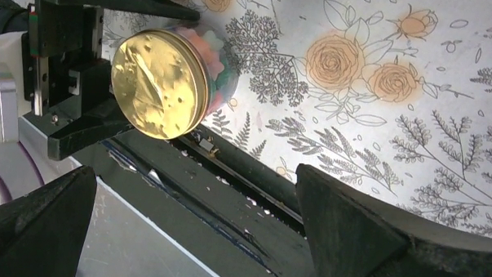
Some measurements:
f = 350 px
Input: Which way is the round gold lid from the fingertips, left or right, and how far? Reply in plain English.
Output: About 1.1 inches to the left, I think.
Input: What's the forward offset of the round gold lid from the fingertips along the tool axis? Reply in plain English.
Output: Looks like 4.5 inches.
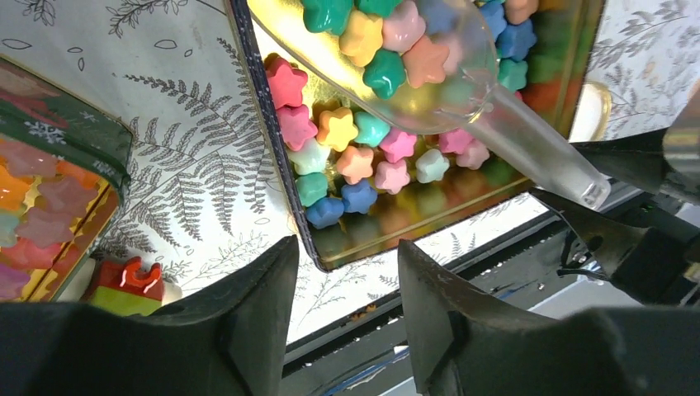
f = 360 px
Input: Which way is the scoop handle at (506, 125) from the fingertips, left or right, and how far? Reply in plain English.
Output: About 2.9 inches to the right, I think.
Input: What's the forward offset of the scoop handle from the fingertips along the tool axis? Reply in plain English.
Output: Looks like 1.9 inches.
